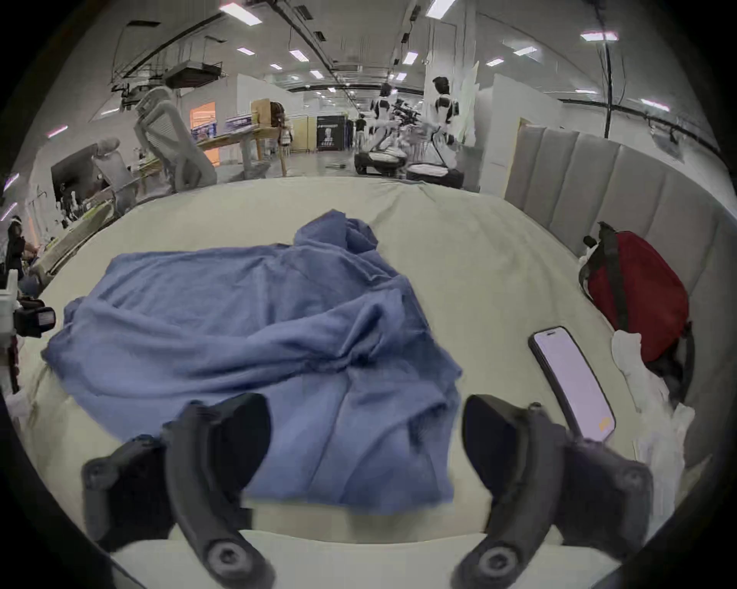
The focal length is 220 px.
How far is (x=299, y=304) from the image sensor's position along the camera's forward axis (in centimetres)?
20.8

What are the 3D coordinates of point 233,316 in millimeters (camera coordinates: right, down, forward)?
(-141, 23, 199)

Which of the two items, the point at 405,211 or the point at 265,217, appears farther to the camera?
the point at 405,211

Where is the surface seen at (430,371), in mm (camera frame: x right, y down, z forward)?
(51, 64, 169)

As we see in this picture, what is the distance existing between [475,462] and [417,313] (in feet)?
0.484

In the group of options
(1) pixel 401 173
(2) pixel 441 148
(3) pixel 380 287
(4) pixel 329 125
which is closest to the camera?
(3) pixel 380 287

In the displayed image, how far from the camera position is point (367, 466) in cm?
11.2

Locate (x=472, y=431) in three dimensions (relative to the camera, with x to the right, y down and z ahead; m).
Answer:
(0.048, 0.064, 0.082)

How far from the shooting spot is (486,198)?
69.8 centimetres

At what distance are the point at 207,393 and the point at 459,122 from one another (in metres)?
3.433

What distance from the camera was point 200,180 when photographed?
78.4cm

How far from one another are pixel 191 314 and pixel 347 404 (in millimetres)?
201

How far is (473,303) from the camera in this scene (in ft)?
0.816

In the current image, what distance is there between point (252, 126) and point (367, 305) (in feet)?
3.992

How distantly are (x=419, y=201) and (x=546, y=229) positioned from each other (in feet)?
1.398

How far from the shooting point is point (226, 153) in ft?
15.647

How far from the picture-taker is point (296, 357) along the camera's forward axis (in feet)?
0.523

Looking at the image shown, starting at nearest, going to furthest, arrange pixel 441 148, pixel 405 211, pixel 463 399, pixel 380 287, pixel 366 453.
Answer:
pixel 366 453
pixel 463 399
pixel 380 287
pixel 405 211
pixel 441 148

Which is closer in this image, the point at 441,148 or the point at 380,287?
the point at 380,287

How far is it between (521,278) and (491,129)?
8.974 feet

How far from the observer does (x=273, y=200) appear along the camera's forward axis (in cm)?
51.0

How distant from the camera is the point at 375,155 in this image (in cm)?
291.9

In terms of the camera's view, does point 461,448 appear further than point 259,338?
No
